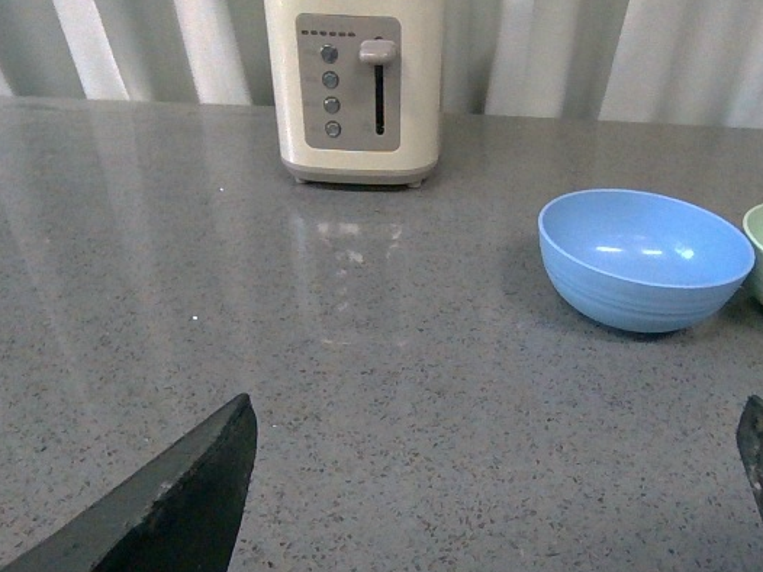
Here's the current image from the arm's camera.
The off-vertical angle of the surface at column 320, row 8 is 3°.
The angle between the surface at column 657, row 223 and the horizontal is 73°.
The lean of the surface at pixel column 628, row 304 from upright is 17°.
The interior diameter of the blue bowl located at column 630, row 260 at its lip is 13 centimetres.
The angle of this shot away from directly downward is 59°.
